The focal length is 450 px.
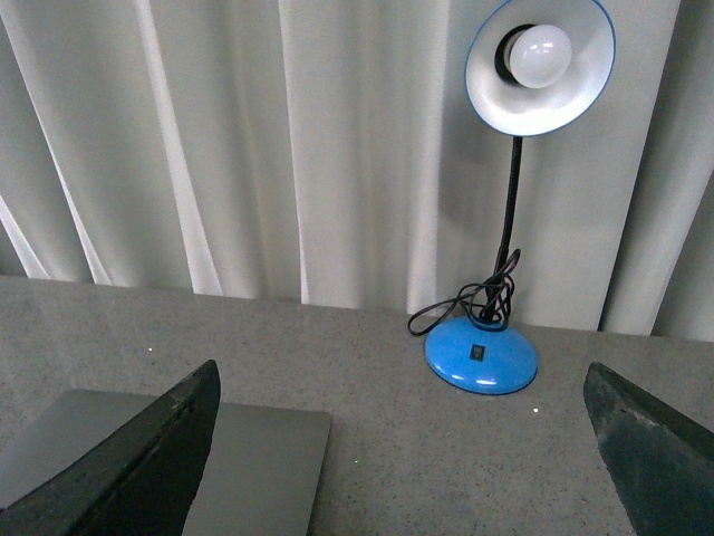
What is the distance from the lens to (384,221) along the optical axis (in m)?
0.631

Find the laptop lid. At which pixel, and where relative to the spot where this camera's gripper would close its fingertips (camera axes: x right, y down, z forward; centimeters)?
(262,470), offset (-9.7, 16.3, 31.5)

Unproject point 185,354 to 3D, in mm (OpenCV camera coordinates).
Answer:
(-223, 105, 573)

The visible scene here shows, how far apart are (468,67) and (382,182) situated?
0.797ft

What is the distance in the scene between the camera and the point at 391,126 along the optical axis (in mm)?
557

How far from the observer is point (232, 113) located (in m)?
0.568

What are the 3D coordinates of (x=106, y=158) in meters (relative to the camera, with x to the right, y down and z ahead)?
(-0.354, -0.163, 0.621)

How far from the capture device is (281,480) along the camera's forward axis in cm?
40.6

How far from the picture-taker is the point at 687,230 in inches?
20.70

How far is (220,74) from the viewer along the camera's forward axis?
0.538 metres

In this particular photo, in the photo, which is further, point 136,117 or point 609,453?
point 136,117

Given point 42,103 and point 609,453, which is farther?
point 42,103

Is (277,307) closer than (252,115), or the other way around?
(252,115)

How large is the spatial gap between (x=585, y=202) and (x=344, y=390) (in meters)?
0.362

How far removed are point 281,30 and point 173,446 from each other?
0.498 meters

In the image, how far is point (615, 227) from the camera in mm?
533

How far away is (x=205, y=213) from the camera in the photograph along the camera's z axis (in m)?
0.615

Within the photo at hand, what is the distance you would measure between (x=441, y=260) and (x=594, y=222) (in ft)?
0.628
